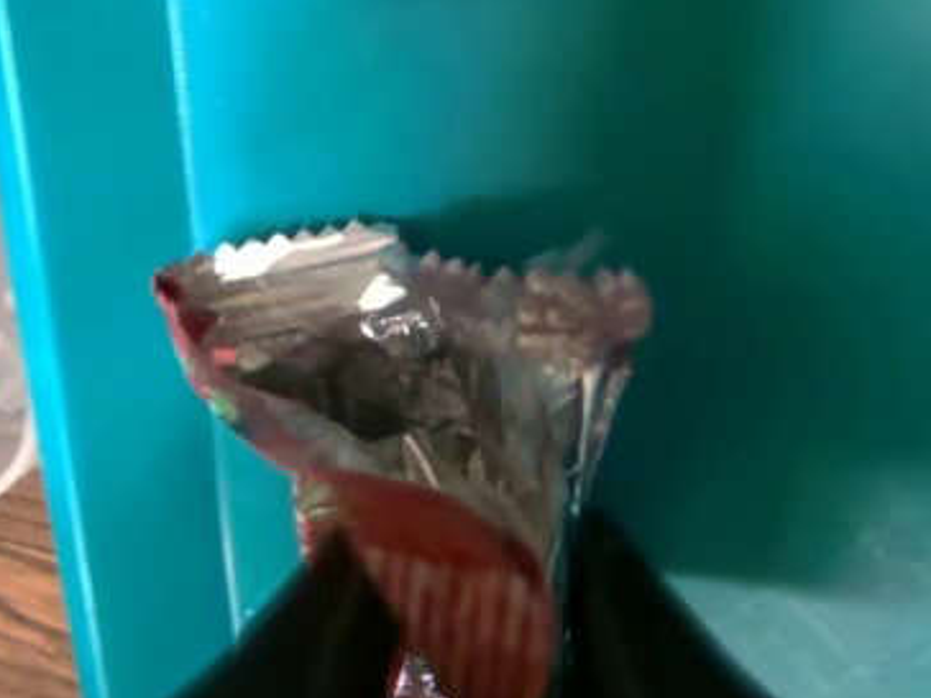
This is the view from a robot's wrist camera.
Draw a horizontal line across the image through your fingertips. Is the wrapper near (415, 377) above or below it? above
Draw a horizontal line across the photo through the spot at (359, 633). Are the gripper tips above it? yes
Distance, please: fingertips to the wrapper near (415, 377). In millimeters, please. 23 mm
